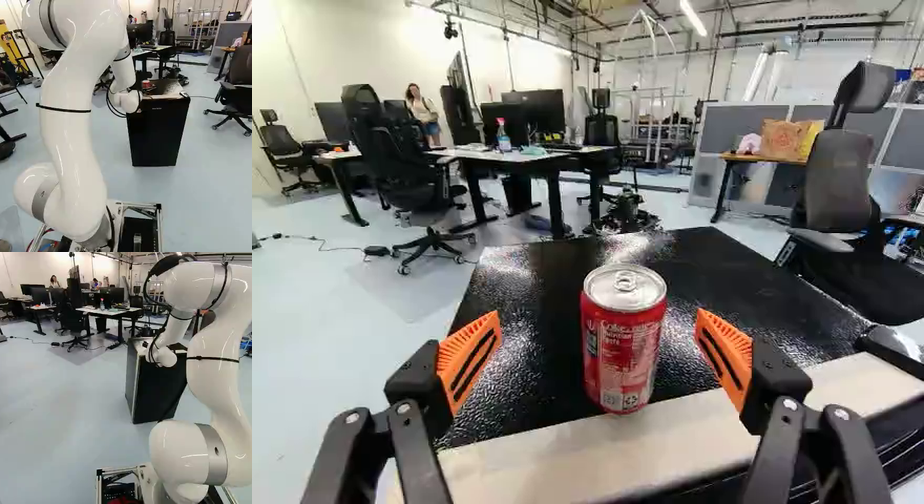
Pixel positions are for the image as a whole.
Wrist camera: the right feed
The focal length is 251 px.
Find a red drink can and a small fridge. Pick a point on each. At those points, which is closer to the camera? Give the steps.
Red drink can: at (623, 340), depth ~ 15.2 cm
Small fridge: at (537, 282), depth ~ 35.2 cm
Compare the depths: 15.2 < 35.2
Answer: red drink can
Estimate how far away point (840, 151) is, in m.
1.06
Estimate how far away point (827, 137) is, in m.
1.03
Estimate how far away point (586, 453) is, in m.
0.17
